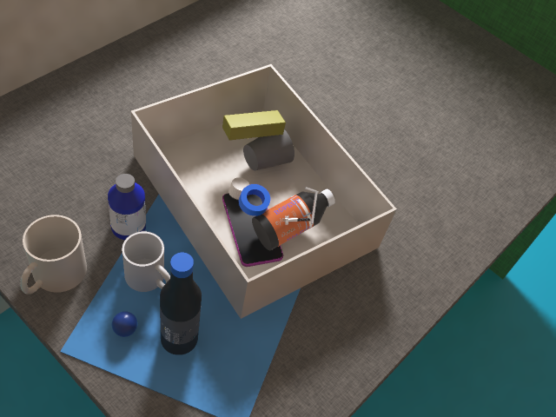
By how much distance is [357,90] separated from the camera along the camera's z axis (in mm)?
1473

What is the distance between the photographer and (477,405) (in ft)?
6.056

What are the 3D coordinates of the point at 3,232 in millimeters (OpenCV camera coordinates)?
(-474, 41, 1136)

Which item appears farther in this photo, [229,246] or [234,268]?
[229,246]

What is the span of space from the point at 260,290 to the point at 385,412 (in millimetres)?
915

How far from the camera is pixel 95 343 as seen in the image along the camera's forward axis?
1037 mm

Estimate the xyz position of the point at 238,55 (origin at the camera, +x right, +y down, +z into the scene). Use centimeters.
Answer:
(-8.9, -34.6, 149.0)

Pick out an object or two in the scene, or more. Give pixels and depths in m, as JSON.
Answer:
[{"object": "bottle", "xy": [293, 208], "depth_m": 1.142}, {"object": "block", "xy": [253, 125], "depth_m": 1.210}]

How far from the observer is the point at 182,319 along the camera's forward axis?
94.7 cm

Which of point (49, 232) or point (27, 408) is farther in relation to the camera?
point (27, 408)

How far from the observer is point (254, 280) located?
3.313 feet

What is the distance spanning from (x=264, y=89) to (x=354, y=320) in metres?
0.510

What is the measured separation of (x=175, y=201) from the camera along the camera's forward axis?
1.153m

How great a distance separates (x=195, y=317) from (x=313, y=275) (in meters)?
0.256

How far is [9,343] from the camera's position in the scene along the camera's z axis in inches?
69.64

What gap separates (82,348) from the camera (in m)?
1.029

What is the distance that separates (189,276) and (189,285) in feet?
0.072

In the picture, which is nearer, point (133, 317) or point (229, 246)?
point (133, 317)
